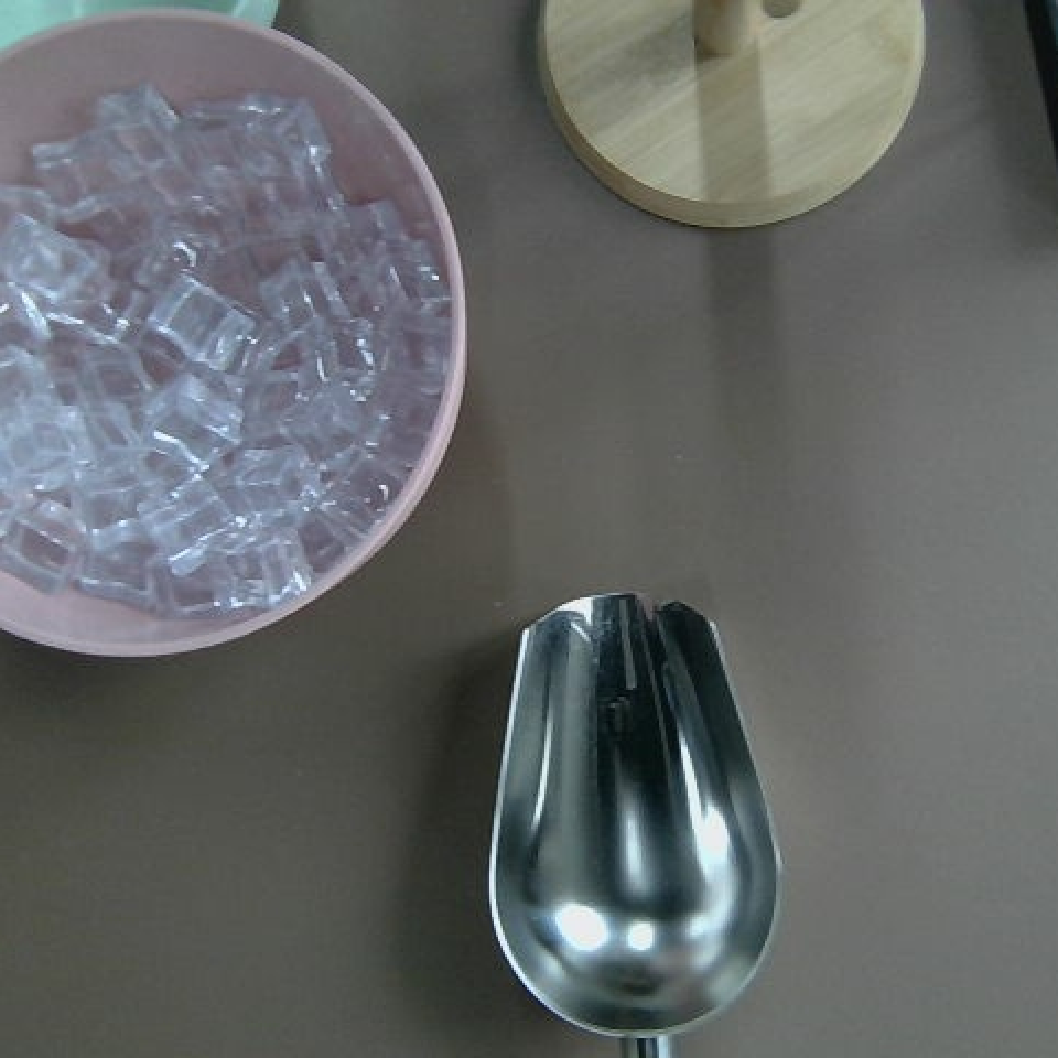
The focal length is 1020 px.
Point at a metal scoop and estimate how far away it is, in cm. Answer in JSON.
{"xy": [635, 858], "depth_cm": 35.2}
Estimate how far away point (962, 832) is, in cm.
37.5
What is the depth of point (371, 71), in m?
0.41
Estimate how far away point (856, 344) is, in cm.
39.3
